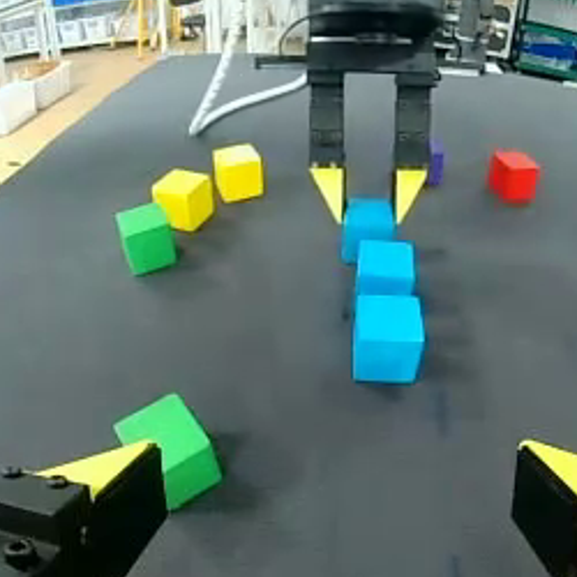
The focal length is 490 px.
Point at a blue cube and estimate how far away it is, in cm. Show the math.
Location: (391, 319)
Opposite edges: (388, 296), (388, 381)
Apparent span = 381 - 296 = 85 px
Physical span ≈ 4.1 cm
Depth = focal length × physical span / apparent span = 490 × 4.1 / 85 = 23.6 cm
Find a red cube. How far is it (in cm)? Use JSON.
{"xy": [513, 169], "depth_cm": 36.2}
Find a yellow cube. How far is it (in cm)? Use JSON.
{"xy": [185, 192], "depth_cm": 30.3}
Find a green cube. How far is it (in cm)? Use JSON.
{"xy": [190, 467], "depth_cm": 16.4}
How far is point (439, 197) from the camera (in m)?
0.375
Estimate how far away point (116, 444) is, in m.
0.191
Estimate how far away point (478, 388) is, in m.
0.232
